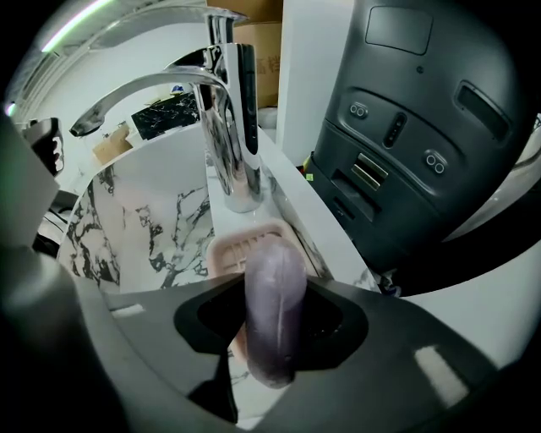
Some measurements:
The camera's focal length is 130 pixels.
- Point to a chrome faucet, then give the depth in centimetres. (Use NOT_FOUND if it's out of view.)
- (233, 117), 7.8cm
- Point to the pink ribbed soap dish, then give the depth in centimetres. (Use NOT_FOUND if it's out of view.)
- (230, 248), 12.1cm
